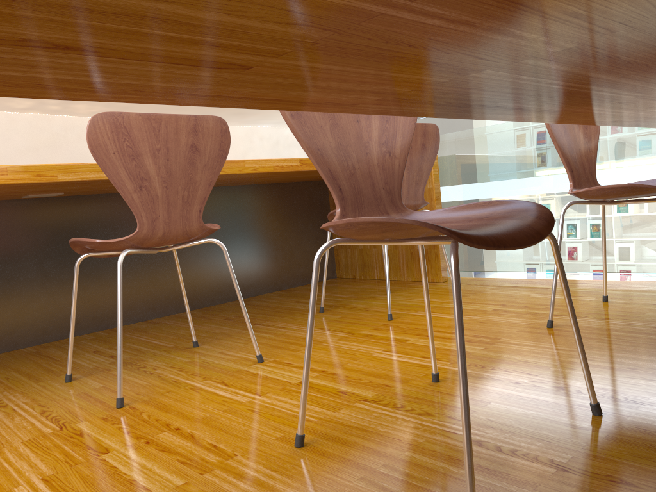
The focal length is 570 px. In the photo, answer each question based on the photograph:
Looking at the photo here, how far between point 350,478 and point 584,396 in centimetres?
54

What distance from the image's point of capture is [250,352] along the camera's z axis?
1740 millimetres

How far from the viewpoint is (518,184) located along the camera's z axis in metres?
2.52

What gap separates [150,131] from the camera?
4.56ft

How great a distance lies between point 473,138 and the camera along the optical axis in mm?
2642

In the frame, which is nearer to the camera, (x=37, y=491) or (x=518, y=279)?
(x=37, y=491)

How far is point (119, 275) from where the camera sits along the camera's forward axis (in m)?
1.37

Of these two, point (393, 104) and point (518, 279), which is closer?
point (393, 104)

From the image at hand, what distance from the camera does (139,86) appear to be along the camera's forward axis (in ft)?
1.75

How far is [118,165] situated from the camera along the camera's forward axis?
136 centimetres

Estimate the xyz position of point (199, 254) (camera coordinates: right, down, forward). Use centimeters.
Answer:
(-60, 4, 264)

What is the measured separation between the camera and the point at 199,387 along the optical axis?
1.43 m

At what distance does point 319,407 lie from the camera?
3.97 ft

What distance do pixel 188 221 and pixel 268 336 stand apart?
1.92 ft

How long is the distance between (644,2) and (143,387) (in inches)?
54.8

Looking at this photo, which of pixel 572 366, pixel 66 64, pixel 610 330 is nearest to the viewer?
pixel 66 64

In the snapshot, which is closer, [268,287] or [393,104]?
[393,104]

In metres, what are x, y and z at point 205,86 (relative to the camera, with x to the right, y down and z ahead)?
(-0.12, -0.16, 0.56)

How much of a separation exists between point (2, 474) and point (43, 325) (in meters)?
1.26

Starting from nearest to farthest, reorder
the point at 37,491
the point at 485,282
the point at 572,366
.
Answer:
the point at 37,491 < the point at 572,366 < the point at 485,282

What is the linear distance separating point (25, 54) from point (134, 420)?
100 centimetres

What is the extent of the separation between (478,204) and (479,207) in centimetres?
1

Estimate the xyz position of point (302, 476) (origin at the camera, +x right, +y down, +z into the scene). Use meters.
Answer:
(-0.04, 0.37, 0.91)
